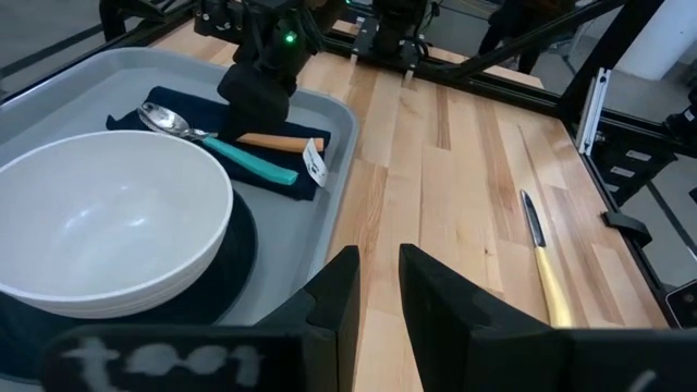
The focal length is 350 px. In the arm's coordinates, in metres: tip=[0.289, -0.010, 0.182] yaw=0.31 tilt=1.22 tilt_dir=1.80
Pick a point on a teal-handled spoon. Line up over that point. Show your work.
Teal-handled spoon: at (234, 149)
Going straight down, the gripper lands: below the picture
Offset right in the picture ≈ -0.105 m
Offset up in the picture ≈ 0.254 m
Picture right, in the arm's axes = (cos(yaw), sin(yaw)) = (cos(0.31), sin(0.31)) = (0.952, 0.305)
Picture up, in the arm's axes = (-sin(yaw), cos(yaw)) = (-0.305, 0.952)
Move = offset right * picture right + offset up * picture up = -0.105 * (0.952, 0.305) + 0.254 * (-0.305, 0.952) = (-0.177, 0.210) m
Target = tip + move = (0.289, -0.010) + (-0.177, 0.210) = (0.112, 0.200) m
Distance to move = sqrt((-0.177)^2 + 0.210^2) = 0.275 m
Lined up already (within 0.02 m)? 0.275 >= 0.02, so no
